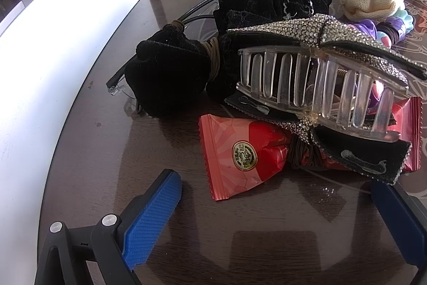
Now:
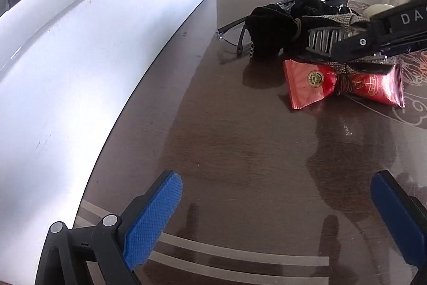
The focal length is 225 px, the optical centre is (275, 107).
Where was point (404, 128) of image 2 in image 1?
hidden
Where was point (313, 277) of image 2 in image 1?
out of view
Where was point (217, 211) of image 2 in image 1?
out of view
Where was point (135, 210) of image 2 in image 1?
on the gripper
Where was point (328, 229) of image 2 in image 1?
out of view
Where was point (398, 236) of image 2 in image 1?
on the gripper
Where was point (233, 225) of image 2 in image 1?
out of view
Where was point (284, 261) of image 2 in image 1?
out of view
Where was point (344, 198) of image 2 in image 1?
out of view
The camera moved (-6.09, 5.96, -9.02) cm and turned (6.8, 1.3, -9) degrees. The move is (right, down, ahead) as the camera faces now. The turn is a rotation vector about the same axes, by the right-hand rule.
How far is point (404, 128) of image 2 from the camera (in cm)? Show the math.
Same point in image 1: hidden, so can't triangulate
Depth ≈ 18.4 cm
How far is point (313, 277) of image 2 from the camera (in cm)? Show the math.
Same point in image 1: out of view, so can't triangulate
Depth ≈ 9.9 cm
